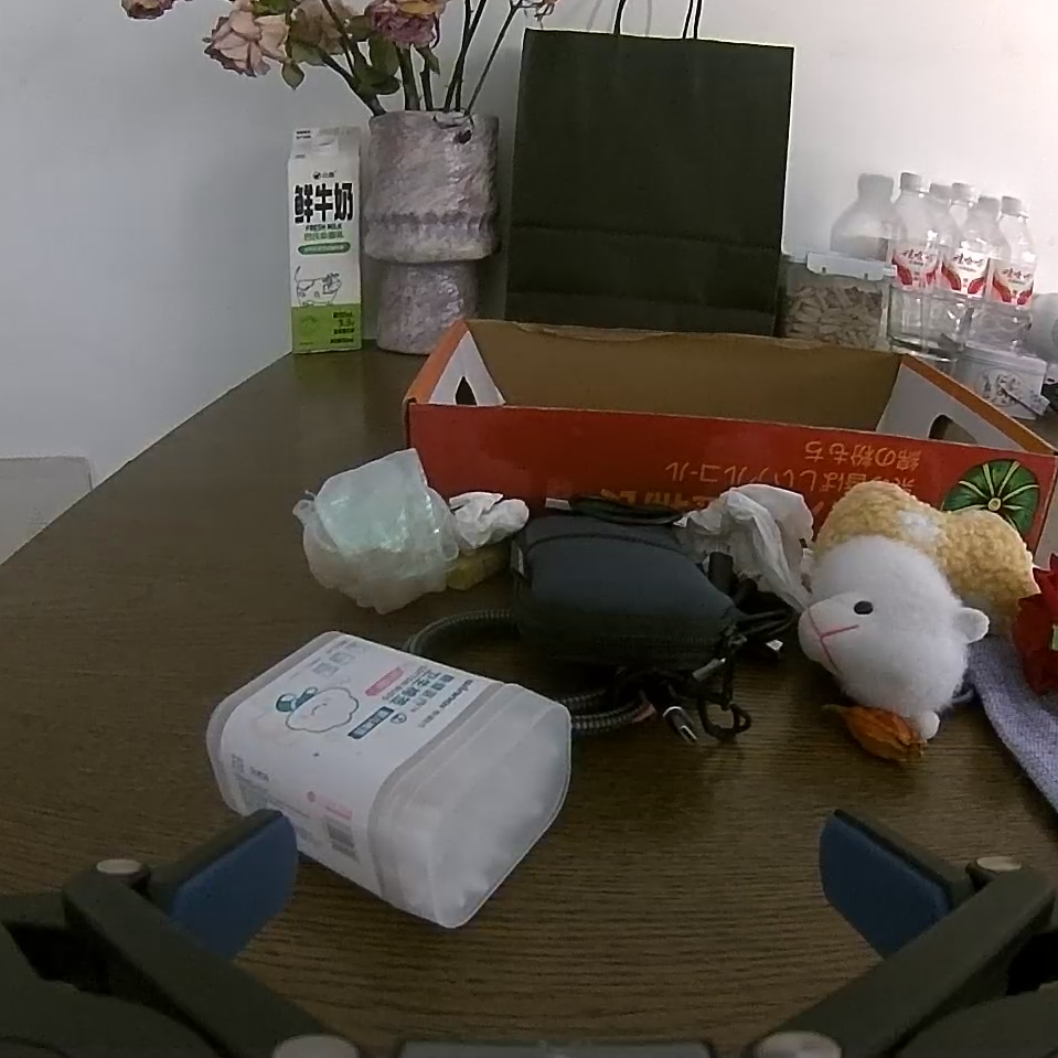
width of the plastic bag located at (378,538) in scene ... 6 centimeters.
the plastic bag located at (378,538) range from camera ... 30 centimeters.
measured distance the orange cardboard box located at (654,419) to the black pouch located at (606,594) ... 13 centimeters.
